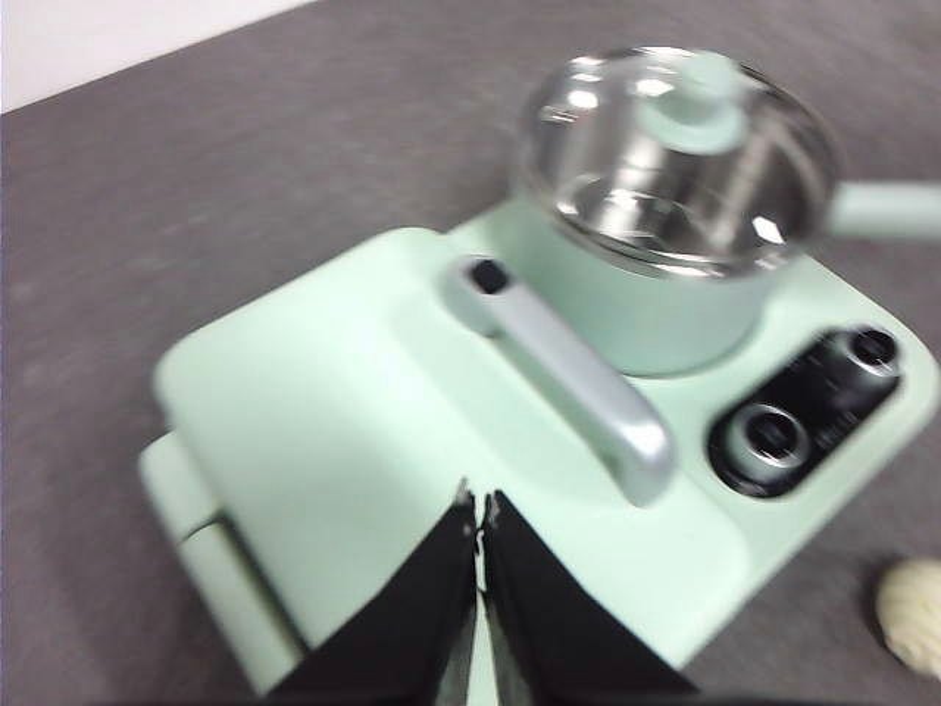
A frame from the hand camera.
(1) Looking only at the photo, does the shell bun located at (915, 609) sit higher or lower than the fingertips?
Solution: Lower.
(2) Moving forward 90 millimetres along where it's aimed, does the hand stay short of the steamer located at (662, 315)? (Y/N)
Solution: Y.
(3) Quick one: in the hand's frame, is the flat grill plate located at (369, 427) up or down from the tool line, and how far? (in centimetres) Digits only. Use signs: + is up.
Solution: -6.7
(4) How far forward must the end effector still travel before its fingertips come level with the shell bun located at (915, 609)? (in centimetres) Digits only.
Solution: 15.5
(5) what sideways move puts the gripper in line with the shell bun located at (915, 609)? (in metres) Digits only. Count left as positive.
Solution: -0.209
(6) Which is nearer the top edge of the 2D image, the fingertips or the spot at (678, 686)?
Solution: The fingertips.
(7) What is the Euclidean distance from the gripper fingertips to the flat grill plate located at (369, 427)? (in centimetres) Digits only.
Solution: 18.9
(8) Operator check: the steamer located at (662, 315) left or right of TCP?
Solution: right
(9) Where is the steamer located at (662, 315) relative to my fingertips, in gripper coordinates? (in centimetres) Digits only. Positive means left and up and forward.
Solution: (-8.5, -2.3, 19.9)
